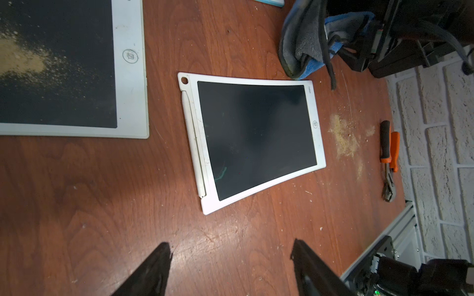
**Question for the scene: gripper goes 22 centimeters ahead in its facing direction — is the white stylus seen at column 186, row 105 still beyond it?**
No.

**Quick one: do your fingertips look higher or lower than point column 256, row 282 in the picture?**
Higher.

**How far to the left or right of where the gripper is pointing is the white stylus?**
Left by 5.4 centimeters.

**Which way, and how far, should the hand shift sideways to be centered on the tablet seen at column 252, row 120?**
Right by 2.8 centimeters.

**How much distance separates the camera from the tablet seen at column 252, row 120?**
24.1 centimeters.

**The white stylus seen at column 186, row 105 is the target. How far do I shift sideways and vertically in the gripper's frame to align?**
Left by 5.4 centimeters, up by 4.6 centimeters.

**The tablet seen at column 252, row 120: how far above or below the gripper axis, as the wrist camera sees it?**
Up by 1.8 centimeters.

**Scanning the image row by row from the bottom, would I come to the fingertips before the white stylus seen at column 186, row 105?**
Yes.

